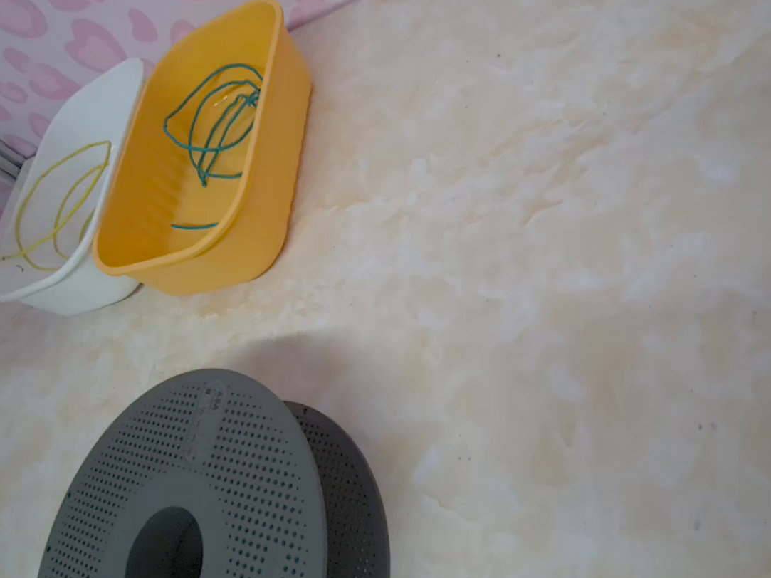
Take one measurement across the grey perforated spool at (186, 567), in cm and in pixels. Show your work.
Physical size ≈ 20.5 cm
Edges: (38, 573), (387, 560)
Apparent size = √((387 − 38)² + (573 − 560)²) = 349 px
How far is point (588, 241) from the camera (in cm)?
27.7
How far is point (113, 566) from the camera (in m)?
0.259
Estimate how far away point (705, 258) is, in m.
0.245
